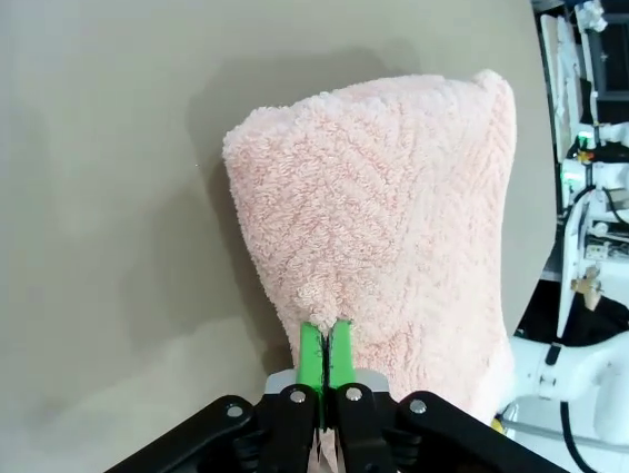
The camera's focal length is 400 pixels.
Of the surface at (78, 390) and the surface at (556, 87), which has the smaller depth? Answer: surface at (78, 390)
Depth-wise, which is further back, the surface at (533, 78) or the towel at (386, 220)? Answer: surface at (533, 78)
What's the distance to the surface at (489, 465) from the camera position? Use millimeters. Answer: 77
